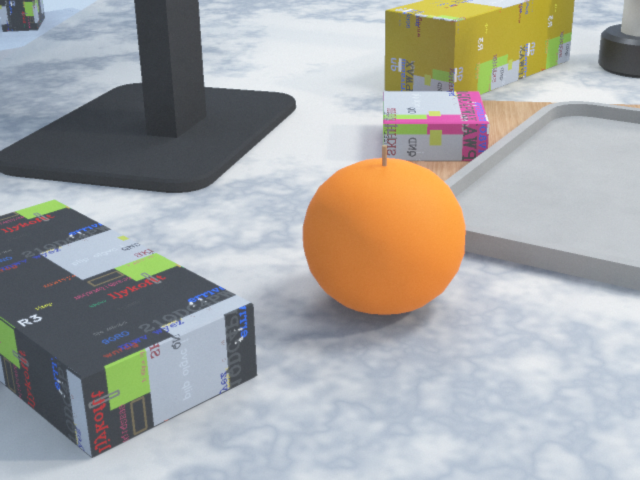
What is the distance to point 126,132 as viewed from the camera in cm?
74.6

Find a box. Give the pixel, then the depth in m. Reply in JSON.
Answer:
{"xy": [111, 329], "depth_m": 0.412}

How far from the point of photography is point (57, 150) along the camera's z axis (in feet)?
2.330

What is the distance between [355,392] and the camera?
0.435 m

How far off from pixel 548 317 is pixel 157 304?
0.648ft

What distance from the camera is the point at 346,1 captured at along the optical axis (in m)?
1.250

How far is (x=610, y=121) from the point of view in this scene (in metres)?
0.767

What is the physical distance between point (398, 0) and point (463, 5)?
0.414 m

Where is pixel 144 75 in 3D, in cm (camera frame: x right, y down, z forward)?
(-12.9, -12.1, 71.8)

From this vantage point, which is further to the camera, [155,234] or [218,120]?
[218,120]

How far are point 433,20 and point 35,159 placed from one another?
34.1 cm

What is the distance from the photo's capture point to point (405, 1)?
48.94 inches

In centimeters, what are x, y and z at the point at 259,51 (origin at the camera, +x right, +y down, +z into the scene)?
(-6.3, -19.6, 101.5)

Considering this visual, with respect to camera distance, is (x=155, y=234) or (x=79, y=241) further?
(x=155, y=234)

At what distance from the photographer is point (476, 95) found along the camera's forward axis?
0.748 metres

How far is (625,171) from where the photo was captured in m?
0.667

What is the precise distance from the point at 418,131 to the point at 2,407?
36.8 centimetres
